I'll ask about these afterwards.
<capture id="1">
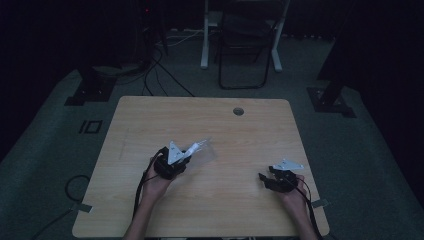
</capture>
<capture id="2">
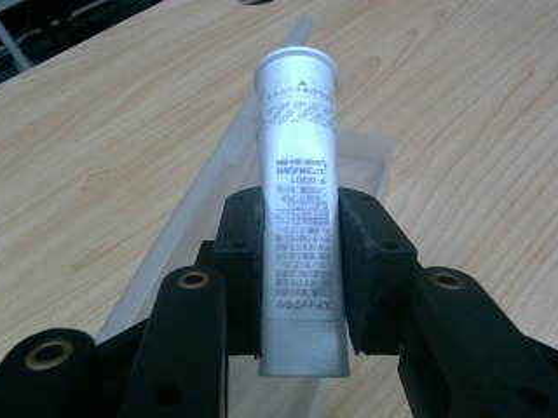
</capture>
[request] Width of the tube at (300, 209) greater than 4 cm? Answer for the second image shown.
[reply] No
